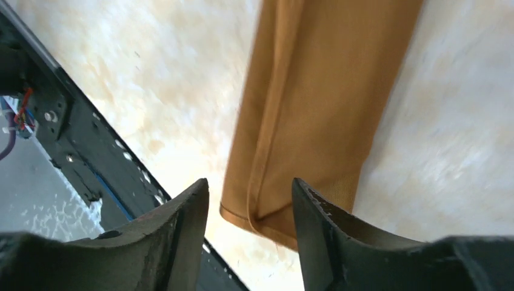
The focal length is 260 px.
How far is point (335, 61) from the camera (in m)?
0.147
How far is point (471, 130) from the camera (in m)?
0.139
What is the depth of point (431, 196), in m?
0.154
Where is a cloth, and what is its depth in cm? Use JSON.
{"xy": [331, 45], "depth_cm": 14.5}
